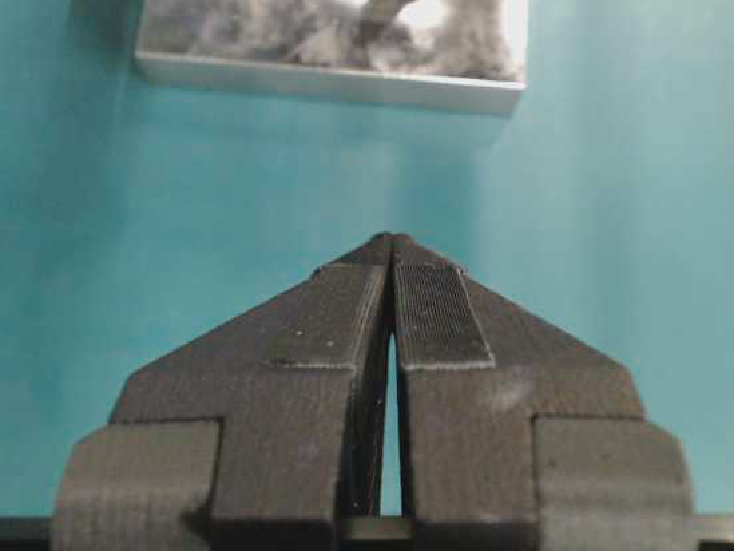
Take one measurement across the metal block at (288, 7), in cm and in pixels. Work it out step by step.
True span ≈ 14.9 cm
Endpoints: (145, 5), (527, 11)
Span in pixels = √((527 - 145)² + (11 - 5)²) = 382 px
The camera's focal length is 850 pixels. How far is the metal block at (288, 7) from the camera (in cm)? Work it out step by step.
Distance from the camera = focal length · true span / span in pixels = 850 · 14.9 / 382 = 33.2 cm
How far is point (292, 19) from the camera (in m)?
0.33
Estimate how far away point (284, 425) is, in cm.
7.8
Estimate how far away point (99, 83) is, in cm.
33.8
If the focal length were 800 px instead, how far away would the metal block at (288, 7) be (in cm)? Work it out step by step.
Distance from the camera = focal length · true span / span in pixels = 800 · 14.9 / 382 = 31.2 cm
